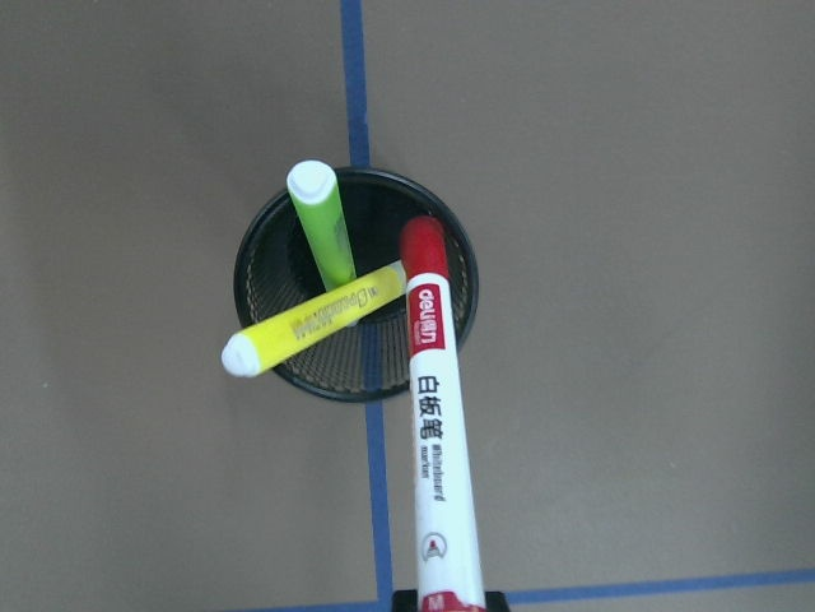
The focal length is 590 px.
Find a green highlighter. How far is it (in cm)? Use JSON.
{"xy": [312, 179], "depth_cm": 18.2}
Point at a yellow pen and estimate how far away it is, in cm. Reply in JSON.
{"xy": [268, 343], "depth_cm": 20.5}
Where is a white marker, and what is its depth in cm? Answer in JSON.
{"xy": [451, 587], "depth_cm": 14.3}
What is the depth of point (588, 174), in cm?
30.4
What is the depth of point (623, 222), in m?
0.312
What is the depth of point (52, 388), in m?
0.324
